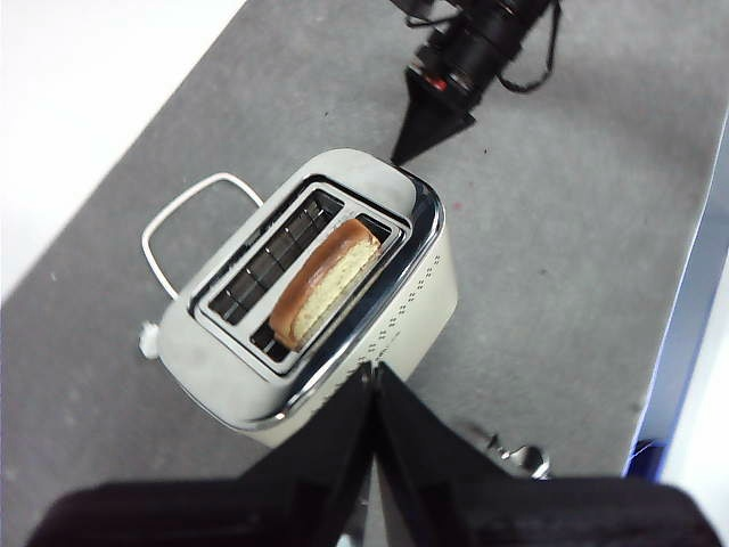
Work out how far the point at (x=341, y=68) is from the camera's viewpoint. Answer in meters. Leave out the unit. 0.795
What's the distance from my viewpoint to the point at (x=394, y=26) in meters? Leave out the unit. 0.814
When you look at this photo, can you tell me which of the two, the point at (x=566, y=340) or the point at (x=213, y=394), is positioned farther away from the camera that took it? point at (x=566, y=340)
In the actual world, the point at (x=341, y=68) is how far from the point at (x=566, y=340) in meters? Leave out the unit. 0.527
